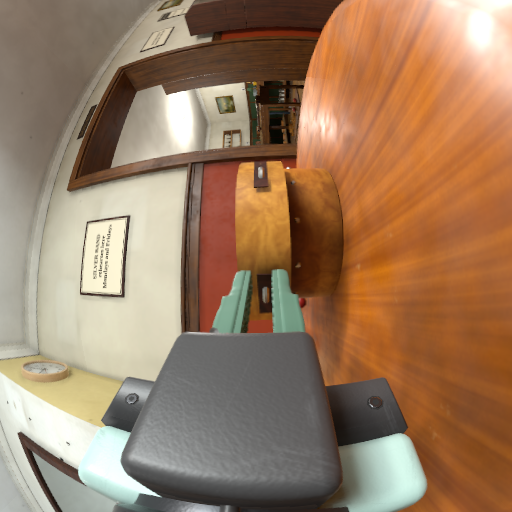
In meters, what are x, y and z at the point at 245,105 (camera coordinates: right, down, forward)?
(-0.302, -4.334, 5.690)

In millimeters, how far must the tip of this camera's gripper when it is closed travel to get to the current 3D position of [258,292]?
25

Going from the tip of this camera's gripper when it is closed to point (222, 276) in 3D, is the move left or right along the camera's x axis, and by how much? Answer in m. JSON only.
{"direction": "left", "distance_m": 0.157}

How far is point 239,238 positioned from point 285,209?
0.140ft

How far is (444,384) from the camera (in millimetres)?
63

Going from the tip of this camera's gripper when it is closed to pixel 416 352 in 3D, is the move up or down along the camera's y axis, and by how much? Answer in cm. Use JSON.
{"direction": "down", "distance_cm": 3.0}

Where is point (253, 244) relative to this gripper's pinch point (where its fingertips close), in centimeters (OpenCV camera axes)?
(-0.6, -2.7, 1.0)

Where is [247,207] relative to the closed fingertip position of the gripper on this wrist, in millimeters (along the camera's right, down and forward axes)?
(-11, -56, 13)

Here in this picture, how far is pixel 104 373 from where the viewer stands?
987 millimetres

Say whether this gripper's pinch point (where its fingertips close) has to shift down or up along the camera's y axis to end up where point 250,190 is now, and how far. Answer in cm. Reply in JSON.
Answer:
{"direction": "up", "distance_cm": 7.2}

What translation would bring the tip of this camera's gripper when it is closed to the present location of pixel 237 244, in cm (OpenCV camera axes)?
(-1.9, -2.7, 1.1)

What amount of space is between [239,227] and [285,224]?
3.6 centimetres

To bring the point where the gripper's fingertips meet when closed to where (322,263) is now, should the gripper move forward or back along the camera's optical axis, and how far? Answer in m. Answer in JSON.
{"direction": "forward", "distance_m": 0.051}

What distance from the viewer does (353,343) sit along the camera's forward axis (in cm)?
18.2

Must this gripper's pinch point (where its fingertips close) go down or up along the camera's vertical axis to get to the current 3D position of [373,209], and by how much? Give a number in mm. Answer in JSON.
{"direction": "up", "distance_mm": 49}

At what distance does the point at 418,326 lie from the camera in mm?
90

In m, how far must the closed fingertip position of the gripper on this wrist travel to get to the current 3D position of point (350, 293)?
0.09

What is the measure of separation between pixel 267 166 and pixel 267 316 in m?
0.14

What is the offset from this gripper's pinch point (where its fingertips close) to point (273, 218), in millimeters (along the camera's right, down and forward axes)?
(9, -47, 9)

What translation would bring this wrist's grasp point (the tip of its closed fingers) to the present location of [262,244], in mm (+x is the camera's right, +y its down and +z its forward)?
(0, -27, 9)
